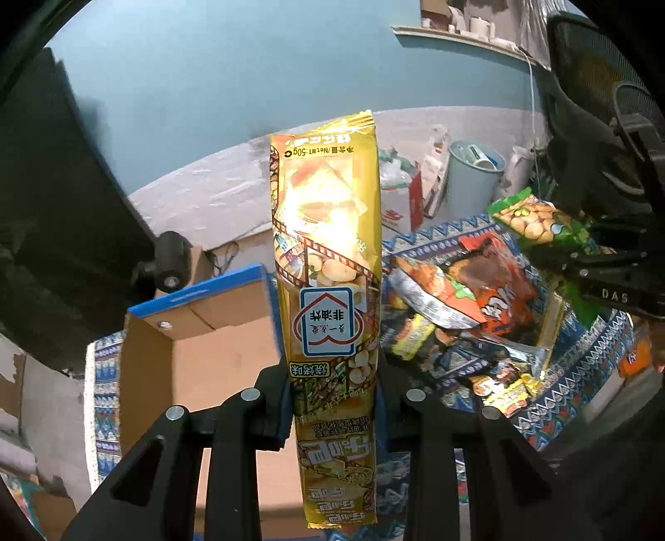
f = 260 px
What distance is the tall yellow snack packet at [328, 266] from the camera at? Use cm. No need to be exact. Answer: approximately 8 centimetres
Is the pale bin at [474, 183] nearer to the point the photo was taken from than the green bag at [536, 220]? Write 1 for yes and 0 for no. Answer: 0
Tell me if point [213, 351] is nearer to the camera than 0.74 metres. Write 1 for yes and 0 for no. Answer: 1
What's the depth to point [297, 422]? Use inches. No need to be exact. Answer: approximately 4 inches
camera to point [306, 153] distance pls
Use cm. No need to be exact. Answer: approximately 8 centimetres
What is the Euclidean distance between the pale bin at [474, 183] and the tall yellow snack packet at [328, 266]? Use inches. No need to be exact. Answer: approximately 38 inches
